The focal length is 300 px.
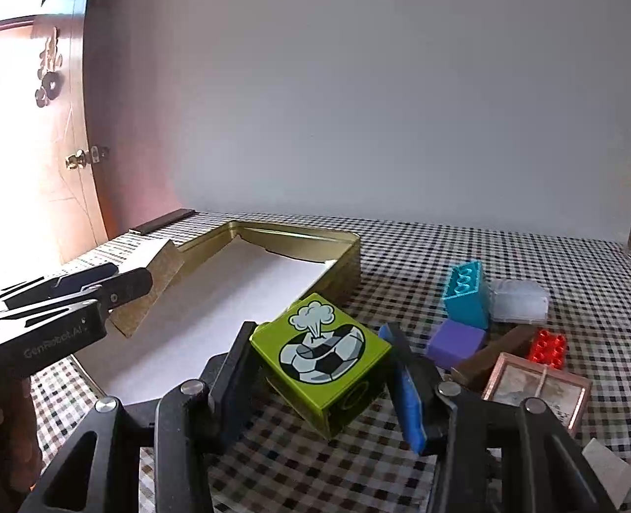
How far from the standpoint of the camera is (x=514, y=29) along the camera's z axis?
299mm

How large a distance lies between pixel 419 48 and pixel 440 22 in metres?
0.06

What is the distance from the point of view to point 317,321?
101 millimetres

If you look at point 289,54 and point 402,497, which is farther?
point 289,54

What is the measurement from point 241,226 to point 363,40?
37.7 centimetres

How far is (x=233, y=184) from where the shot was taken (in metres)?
0.66

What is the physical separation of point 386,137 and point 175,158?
0.55 m

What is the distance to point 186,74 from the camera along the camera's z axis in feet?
1.95

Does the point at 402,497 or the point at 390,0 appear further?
the point at 390,0

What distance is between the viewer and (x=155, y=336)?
252 millimetres

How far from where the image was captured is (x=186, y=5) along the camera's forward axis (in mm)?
511

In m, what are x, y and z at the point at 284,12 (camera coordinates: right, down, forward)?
(-0.062, -0.472, 0.444)

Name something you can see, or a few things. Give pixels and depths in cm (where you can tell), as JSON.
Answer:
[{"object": "counter", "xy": [611, 306]}, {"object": "green block", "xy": [320, 355], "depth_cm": 9.0}]

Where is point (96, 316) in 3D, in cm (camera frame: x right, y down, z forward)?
(-10.2, 2.9, 11.2)

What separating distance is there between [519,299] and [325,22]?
1.738 ft

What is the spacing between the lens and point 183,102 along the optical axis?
24.78 inches

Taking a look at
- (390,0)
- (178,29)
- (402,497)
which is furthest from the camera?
(178,29)

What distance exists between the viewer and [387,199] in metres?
0.52
